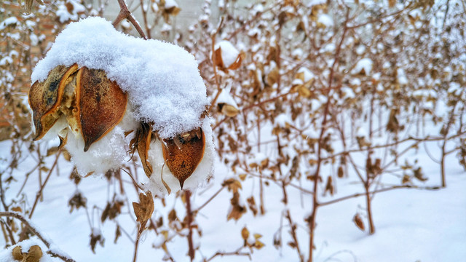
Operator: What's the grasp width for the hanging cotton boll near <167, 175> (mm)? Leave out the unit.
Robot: 45
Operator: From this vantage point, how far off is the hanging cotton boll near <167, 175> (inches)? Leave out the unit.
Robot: 7
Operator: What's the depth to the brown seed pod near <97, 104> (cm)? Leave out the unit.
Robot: 16
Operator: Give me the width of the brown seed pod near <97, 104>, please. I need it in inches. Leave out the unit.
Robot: 1
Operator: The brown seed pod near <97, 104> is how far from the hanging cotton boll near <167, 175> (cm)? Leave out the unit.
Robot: 5
